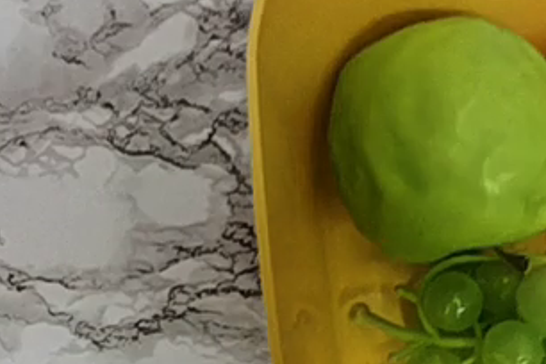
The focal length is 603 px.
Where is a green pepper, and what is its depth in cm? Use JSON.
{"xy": [453, 136], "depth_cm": 14.7}
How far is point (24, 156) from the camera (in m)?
0.224
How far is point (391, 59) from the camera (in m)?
0.156
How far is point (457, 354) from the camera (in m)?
0.187
